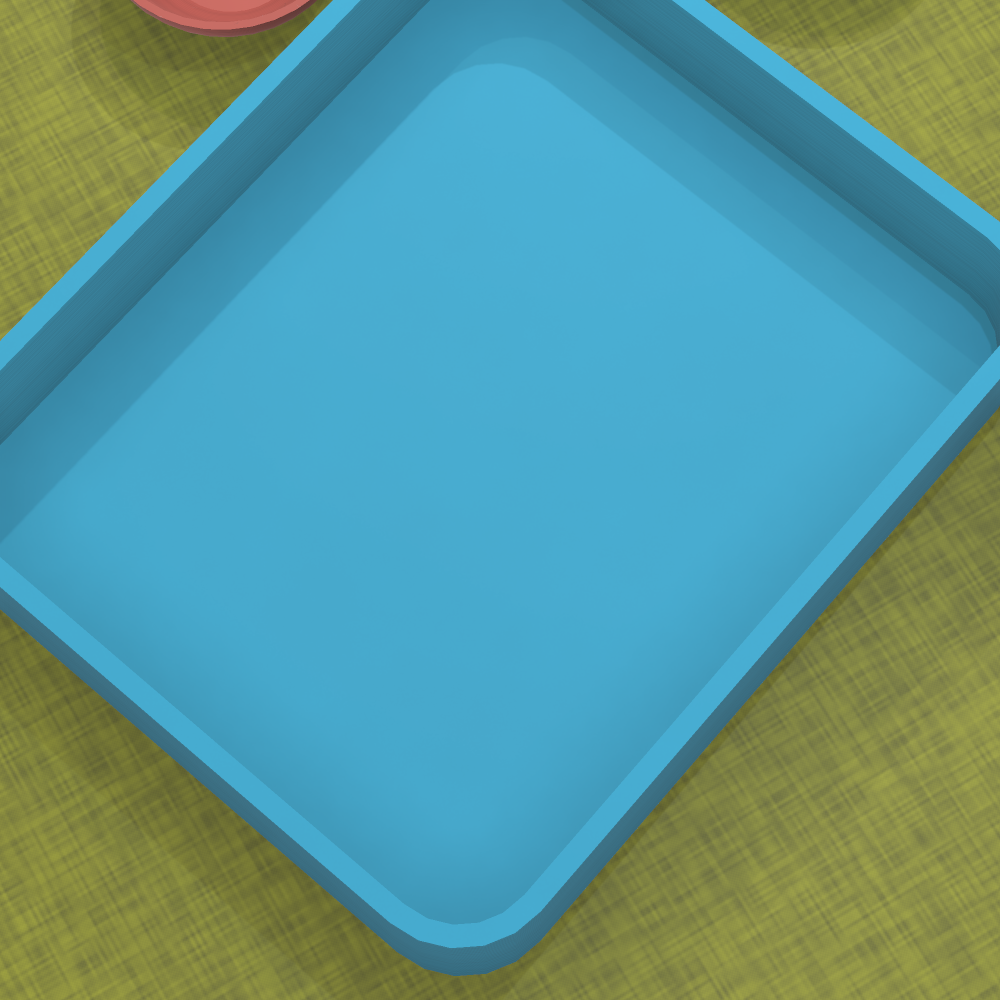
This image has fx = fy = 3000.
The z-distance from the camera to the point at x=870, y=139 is 102.5 centimetres.
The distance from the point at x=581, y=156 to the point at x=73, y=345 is 19.4 centimetres.
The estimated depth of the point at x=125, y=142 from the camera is 108.4 centimetres.
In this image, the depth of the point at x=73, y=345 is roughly 103.9 centimetres.
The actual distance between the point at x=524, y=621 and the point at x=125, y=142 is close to 23.1 centimetres.
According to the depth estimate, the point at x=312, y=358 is 105.4 centimetres from the camera.
